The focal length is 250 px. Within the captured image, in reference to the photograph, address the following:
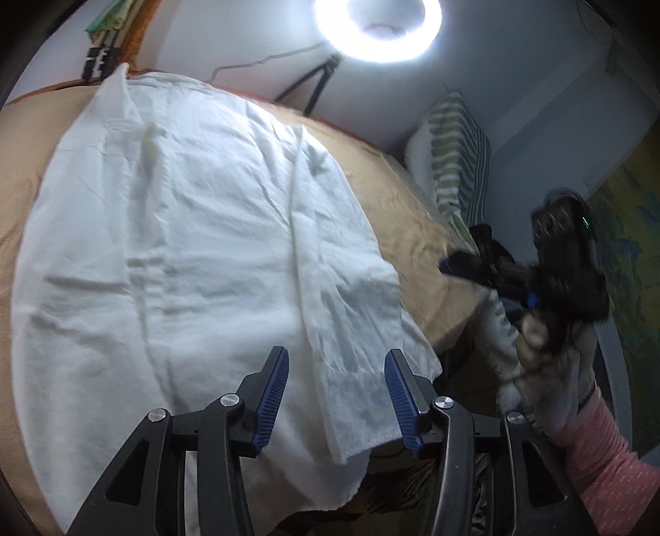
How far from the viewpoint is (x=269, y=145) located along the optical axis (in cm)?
30.6

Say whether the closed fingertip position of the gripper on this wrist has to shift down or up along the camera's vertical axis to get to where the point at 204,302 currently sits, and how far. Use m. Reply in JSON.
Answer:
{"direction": "up", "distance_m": 0.025}

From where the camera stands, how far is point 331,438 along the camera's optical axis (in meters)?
0.146

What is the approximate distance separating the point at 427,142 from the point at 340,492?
97.7cm

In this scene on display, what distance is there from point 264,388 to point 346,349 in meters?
0.118

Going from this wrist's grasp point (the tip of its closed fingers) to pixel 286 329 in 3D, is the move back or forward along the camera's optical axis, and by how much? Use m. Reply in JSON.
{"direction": "forward", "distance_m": 0.031}

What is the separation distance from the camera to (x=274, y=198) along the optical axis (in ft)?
0.804

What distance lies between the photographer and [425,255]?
0.425 meters

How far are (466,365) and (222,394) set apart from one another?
1.172 meters

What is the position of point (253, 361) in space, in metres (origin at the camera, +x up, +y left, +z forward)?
(-0.042, 0.045, 0.131)

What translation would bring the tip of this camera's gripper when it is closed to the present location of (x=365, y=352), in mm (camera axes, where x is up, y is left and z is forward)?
(-22, -26, 77)

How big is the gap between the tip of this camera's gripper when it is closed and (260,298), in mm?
69

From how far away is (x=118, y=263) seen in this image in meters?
0.113

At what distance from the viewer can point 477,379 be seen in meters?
0.902

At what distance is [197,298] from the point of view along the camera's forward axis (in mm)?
140

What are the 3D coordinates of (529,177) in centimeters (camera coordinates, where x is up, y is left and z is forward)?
(61.5, -111.6, 103.5)

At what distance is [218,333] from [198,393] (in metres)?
0.037

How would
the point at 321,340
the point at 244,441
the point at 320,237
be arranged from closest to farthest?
the point at 244,441 < the point at 321,340 < the point at 320,237

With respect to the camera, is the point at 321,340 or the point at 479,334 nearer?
the point at 321,340

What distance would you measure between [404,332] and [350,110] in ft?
2.322

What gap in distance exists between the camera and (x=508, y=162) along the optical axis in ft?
3.431

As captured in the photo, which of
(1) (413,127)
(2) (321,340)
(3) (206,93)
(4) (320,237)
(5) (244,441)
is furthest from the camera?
(1) (413,127)

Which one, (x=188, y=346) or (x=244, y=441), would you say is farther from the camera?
(x=188, y=346)

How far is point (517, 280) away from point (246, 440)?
0.196 m

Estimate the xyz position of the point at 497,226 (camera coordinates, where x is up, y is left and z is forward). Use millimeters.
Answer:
(333, -916, 1188)

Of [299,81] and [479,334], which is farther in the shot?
[479,334]

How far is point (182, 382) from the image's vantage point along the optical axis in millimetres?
101
